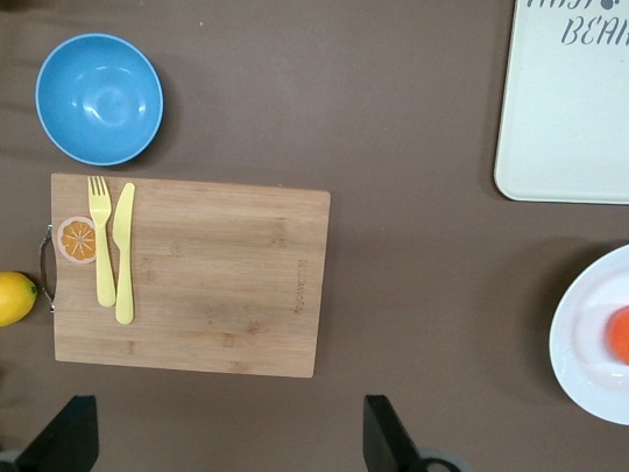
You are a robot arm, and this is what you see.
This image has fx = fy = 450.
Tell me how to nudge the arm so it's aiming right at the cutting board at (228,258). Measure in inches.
Left: 1.1in; up: 0.0in
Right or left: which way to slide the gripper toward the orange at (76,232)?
Left
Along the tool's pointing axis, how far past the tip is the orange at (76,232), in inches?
Around 14.8in
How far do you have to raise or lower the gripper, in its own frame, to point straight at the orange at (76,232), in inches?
Up: 1.3in
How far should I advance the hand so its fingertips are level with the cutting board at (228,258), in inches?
Around 15.0in
